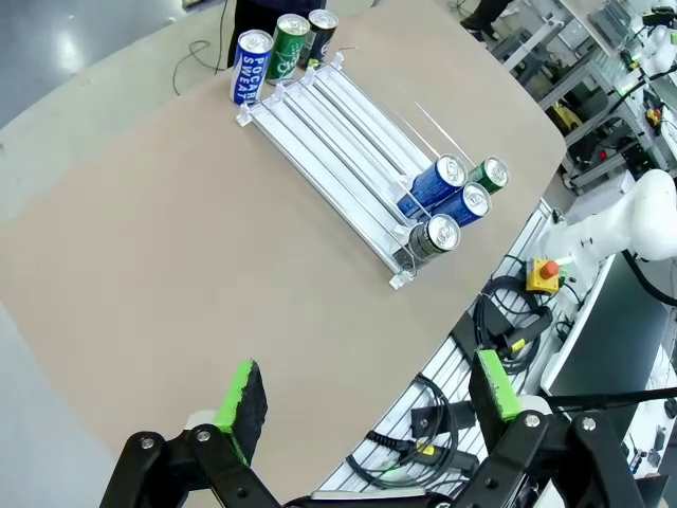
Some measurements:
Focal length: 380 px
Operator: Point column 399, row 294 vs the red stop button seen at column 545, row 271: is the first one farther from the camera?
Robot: No
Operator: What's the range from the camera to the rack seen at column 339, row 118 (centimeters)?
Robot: Approximately 64.6cm.
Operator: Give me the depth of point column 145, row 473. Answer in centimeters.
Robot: About 8.2cm.
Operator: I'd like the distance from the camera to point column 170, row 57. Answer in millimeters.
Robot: Point column 170, row 57 sits about 1571mm away.
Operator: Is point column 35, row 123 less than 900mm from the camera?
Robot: No
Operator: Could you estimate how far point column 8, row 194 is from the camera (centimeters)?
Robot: The camera is 116.4cm from point column 8, row 194.
